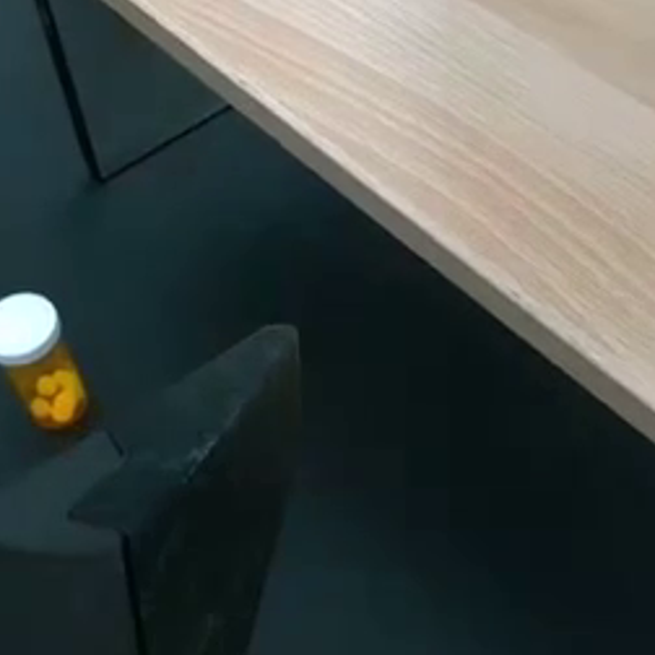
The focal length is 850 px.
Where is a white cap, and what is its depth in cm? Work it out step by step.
Location: (22, 321)
Edge pixels: (19, 295), (19, 365)
Apparent span = 365 - 295 = 70 px
Real span ~ 2.6 cm
Depth = focal length * real span / apparent span = 850 * 2.6 / 70 = 31.6 cm
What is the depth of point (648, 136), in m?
0.259
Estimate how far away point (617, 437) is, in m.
0.352
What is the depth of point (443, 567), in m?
0.314
